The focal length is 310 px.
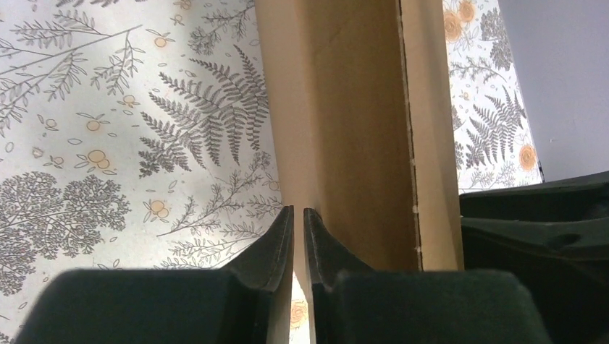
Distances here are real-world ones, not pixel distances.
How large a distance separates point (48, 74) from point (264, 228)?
0.21 m

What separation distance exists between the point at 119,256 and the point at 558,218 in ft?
0.95

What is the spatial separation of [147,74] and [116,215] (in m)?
0.12

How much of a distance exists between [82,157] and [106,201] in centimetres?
3.8

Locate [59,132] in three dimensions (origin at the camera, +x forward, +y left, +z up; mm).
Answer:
(235, 186, 30)

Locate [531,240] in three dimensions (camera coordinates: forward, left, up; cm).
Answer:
(11.0, -8.1, -2.5)

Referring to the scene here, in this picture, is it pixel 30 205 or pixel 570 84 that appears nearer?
pixel 30 205

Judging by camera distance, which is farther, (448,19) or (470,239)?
(448,19)

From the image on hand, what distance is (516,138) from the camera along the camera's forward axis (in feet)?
1.53

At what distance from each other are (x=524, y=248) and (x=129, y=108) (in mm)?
277

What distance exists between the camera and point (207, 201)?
27.9cm

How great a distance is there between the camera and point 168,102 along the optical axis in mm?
267

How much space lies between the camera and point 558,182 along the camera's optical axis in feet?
0.48

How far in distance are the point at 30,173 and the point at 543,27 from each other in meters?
0.65

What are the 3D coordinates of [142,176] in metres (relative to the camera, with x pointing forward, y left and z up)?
(0.258, 0.135, -0.004)

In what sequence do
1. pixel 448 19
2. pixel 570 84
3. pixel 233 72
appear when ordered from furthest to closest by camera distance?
1. pixel 570 84
2. pixel 448 19
3. pixel 233 72

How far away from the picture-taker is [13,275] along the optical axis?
0.22 meters

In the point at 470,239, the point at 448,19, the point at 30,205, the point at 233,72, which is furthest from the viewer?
the point at 448,19

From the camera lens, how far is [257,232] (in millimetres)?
298

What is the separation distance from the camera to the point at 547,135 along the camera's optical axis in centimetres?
50.6

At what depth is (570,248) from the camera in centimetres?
9.5

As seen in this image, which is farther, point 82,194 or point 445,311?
point 82,194

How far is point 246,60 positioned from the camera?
0.30 m
